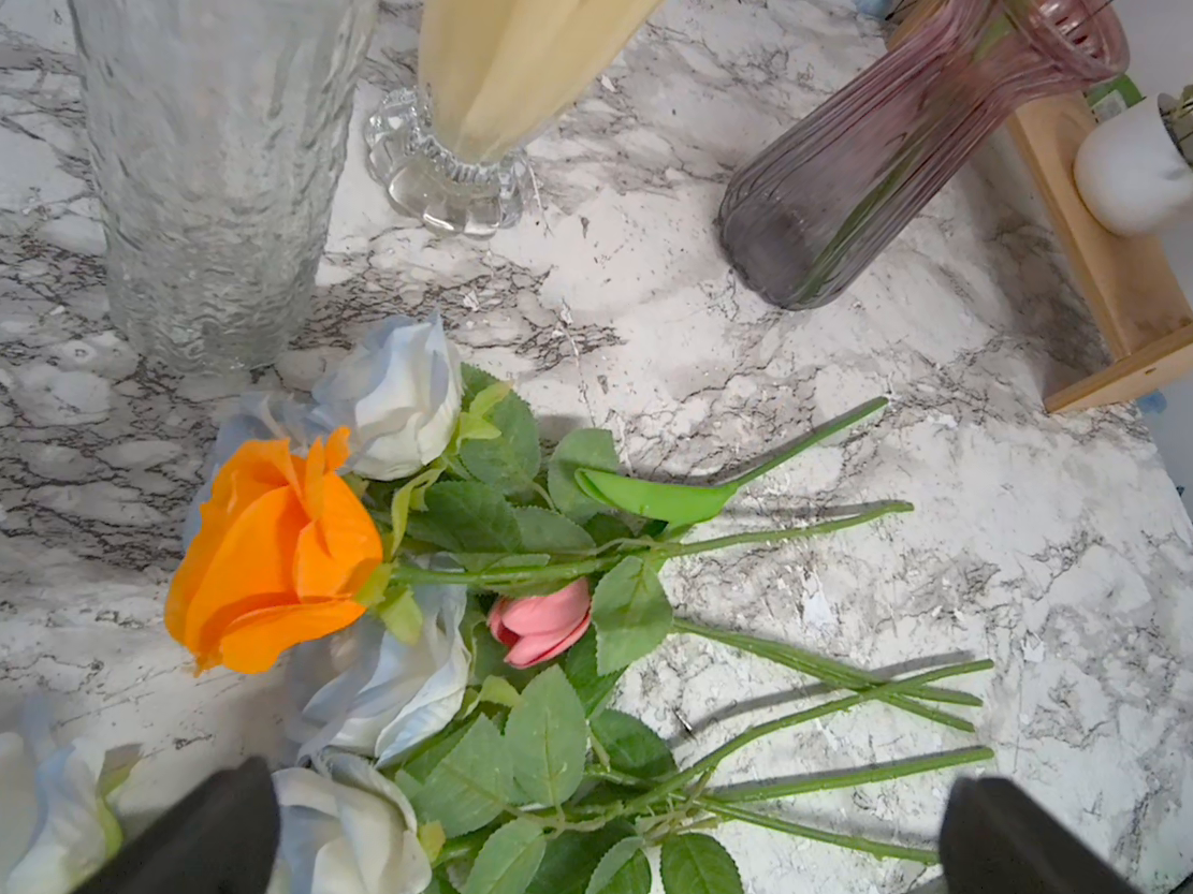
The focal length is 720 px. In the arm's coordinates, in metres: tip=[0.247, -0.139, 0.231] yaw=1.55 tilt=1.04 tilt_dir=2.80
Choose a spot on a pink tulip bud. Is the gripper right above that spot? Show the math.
Pink tulip bud: at (540, 619)
Spot straight below the gripper: (369, 811)
Error right in the image ≈ 0.049 m
Error up in the image ≈ 0.055 m
Image right, in the arm's axes = (cos(yaw), sin(yaw)) = (cos(1.55), sin(1.55)) = (0.021, 1.000)
Image up, in the arm's axes = (-sin(yaw), cos(yaw)) = (-1.000, 0.021)
Move = error right × image right + error up × image up = 0.049 × (0.021, 1.000) + 0.055 × (-1.000, 0.021) = (-0.054, 0.050) m
Target = tip + move = (0.247, -0.139) + (-0.054, 0.050) = (0.193, -0.089) m
Length of the move = √((-0.054)² + 0.050²) = 0.074 m
Lined up (within 0.02 m)? 0.074 ≥ 0.02, so no
